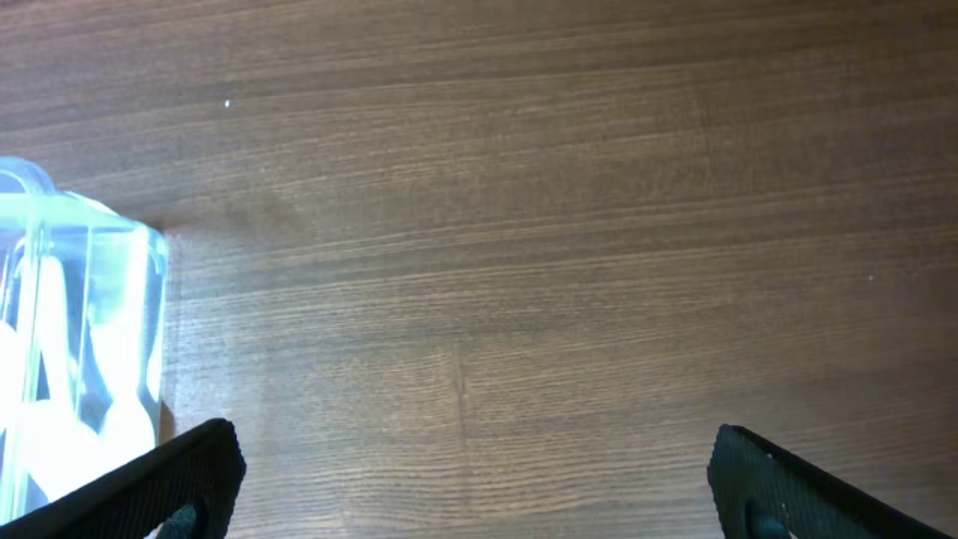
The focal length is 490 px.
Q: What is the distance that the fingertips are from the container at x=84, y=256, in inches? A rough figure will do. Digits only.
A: 13
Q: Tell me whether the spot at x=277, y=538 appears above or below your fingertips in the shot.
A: below
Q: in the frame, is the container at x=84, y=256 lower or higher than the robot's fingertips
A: higher
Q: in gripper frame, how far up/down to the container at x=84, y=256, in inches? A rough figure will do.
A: 2 down
